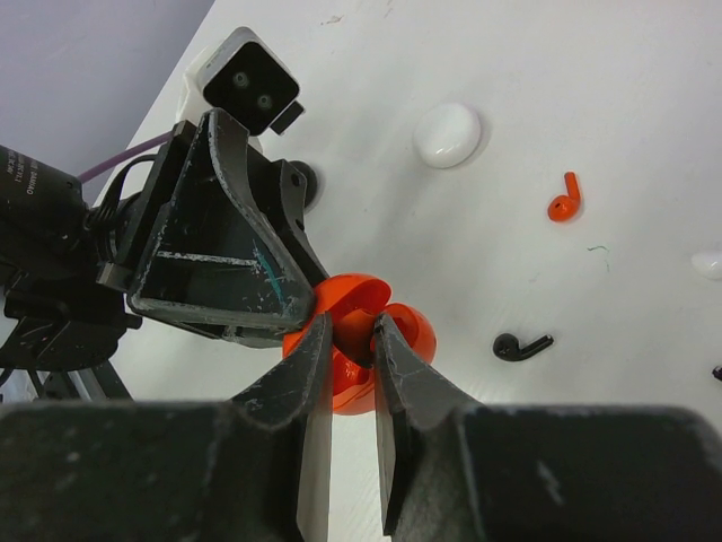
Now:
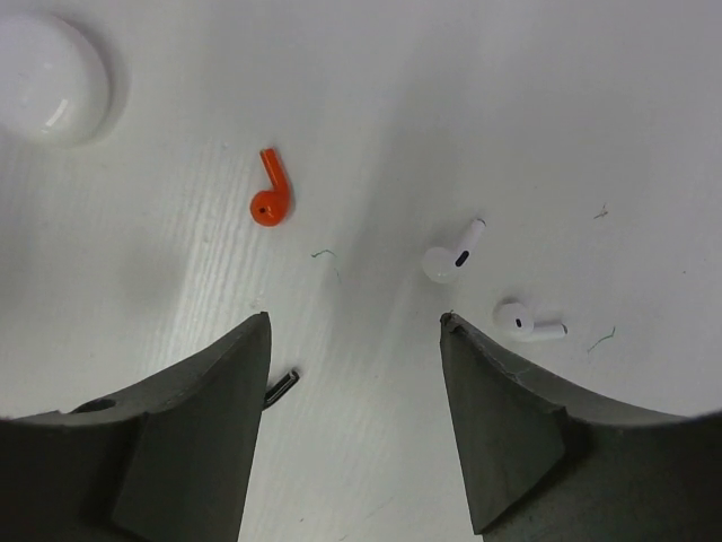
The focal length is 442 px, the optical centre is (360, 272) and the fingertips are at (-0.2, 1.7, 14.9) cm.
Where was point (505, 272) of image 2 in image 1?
out of view
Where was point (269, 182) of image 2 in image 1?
[566, 195]
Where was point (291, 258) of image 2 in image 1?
[572, 248]
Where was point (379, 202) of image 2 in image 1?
[656, 213]
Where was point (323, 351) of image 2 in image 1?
[581, 323]
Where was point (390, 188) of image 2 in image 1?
[669, 203]
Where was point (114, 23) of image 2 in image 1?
[494, 109]
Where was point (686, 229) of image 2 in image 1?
out of view
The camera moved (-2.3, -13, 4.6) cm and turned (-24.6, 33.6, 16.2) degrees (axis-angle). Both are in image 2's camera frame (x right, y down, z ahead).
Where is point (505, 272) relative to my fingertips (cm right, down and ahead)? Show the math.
Match in image 1: out of view, so can't triangulate
Estimated depth ≈ 19.8 cm
Right of the camera = (x − centre x) × depth / focal length = (505 − 360) × 19.8 / 442 = 6.5 cm
Down from the camera = (y − centre y) × depth / focal length = (272 − 272) × 19.8 / 442 = 0.0 cm
Offset = (right, down, depth) − fingertips = (6.5, 0.0, 19.8) − (-0.2, 1.7, 14.9) = (6.7, -1.7, 4.9) cm
Between the fingers? no
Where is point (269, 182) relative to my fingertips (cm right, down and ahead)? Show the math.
Match in image 1: (566, 195)
Lens distortion: small
Without the rotation = (566, 195) rotated by (24.6, -33.6, -16.2) degrees = (242, -44)
Disparity in y = -44 − 182 = -226 px
Pixels from centre = -44 − 272 = -316 px
Depth = (focal length × move down − pixels from centre × move ahead) / disparity = (442 × (-13) − (-316) × 4.6) / (-226) = (-5746 − (-1453.6)) / (-226) = -4292.4 / (-226) = 19.0 cm
Right of the camera = (x − centre x) × depth / focal length = (269 − 360) × 19.0 / 442 = -3.9 cm
Down from the camera = (y − centre y) × depth / focal length = (182 − 272) × 19.0 / 442 = -3.9 cm
Offset = (right, down, depth) − fingertips = (-3.9, -3.9, 19.0) − (-0.2, 1.7, 14.9) = (-3.7, -5.6, 4.1) cm
Between the fingers? no
